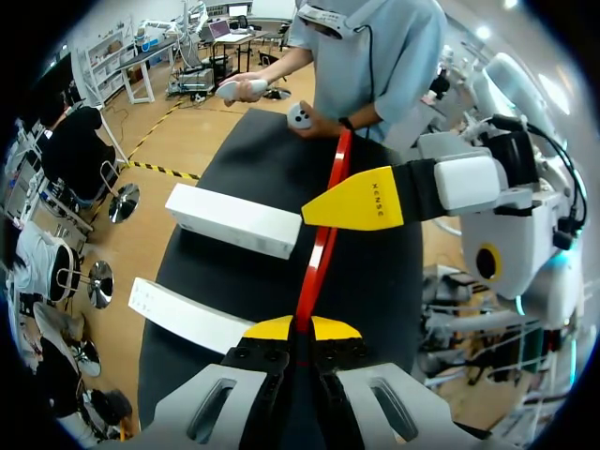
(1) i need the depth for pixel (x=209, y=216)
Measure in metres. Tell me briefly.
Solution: The depth is 0.340 m.
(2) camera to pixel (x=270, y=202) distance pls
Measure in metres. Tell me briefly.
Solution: It's 0.500 m away.
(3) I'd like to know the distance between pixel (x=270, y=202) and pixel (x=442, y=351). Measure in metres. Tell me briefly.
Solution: Roughly 1.282 m.
